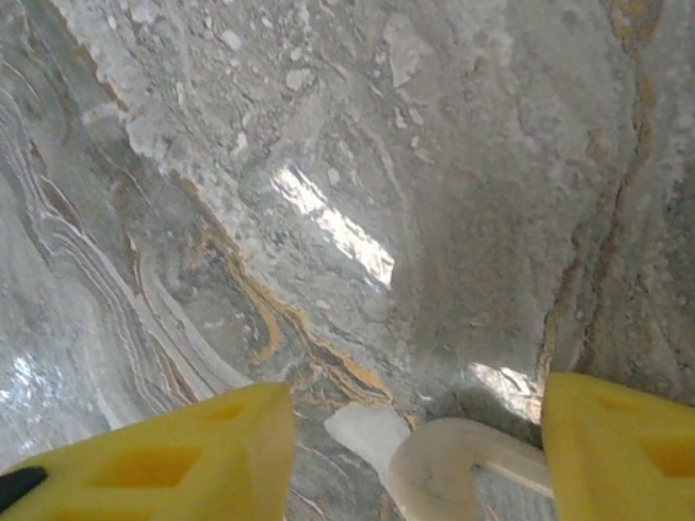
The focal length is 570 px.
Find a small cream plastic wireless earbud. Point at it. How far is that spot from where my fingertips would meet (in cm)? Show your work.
Where the fingertips would meet: at (418, 405), depth ~ 9.3 cm
Small cream plastic wireless earbud: at (431, 483), depth ~ 9.3 cm
Ahead = object depth - fingertip depth = 9.3 - 9.3 = 0.0 cm
Right of the fingertips ~ 0.2 cm
Down from the fingertips ~ 1.3 cm
Distance = sqrt(ahead**2 + right**2 + down**2) = sqrt(0.0**2 + 0.2**2 + 1.3**2) = 1.3 cm
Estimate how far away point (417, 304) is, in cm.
10.1
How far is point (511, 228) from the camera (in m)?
0.090
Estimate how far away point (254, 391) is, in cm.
8.5
